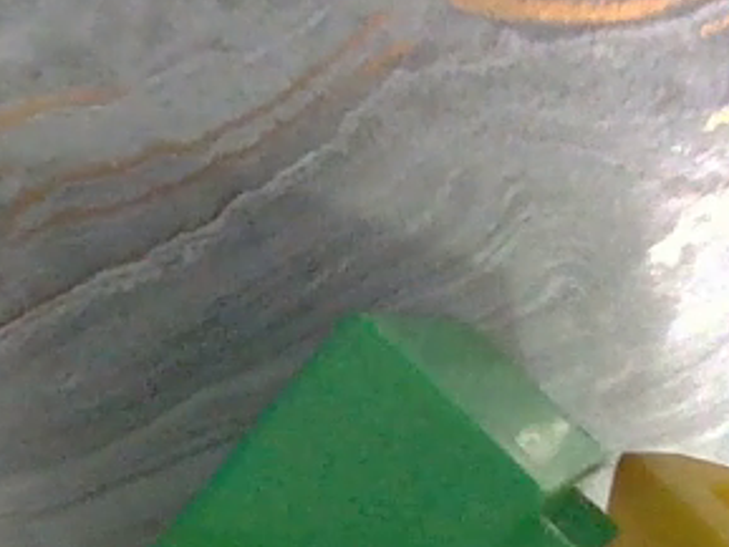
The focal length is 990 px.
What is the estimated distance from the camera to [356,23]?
0.09m

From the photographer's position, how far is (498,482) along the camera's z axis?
0.08 m

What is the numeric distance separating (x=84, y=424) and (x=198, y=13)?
4.4 centimetres

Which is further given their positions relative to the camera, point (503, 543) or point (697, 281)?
point (697, 281)

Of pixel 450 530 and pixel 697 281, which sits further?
pixel 697 281

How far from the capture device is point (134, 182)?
95 millimetres

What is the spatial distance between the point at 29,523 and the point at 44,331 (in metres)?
0.02

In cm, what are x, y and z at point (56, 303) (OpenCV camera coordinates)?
(-3.1, 0.3, 9.8)

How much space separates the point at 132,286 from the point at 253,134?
0.02 metres

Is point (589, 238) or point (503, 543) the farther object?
point (589, 238)

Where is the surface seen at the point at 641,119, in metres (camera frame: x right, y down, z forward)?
(0.027, -0.015, 0.100)

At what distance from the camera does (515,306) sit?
0.10 metres

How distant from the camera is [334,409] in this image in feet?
0.28

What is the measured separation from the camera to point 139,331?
0.10 meters

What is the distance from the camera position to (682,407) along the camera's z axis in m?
0.11

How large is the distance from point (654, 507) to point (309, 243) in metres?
0.04

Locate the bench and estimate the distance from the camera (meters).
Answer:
[187, 44], 0.091 meters

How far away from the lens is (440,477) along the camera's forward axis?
0.271 ft
